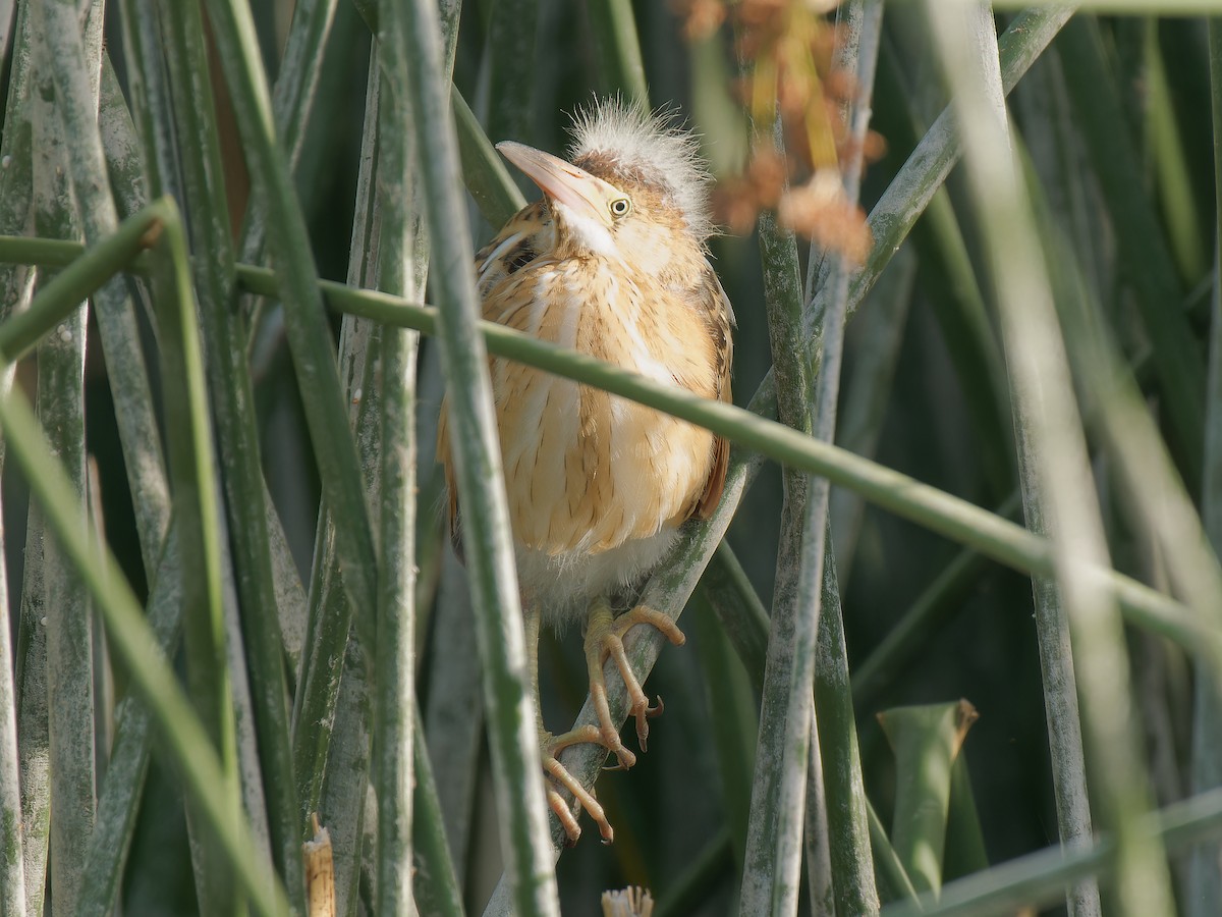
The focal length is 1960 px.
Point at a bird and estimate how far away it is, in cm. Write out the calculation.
Position in the image: (591, 434)
Edges: (572, 838), (615, 98)
Apparent size = sqrt((615 - 572)^2 + (838 - 98)^2) = 741 px
Physical size: about 18.5 cm
Distance from the camera = focal length * physical size / apparent size = 1960 * 18.5 / 741 = 48.9 cm
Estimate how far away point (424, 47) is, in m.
0.296
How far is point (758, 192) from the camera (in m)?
0.291
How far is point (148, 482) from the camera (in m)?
0.401
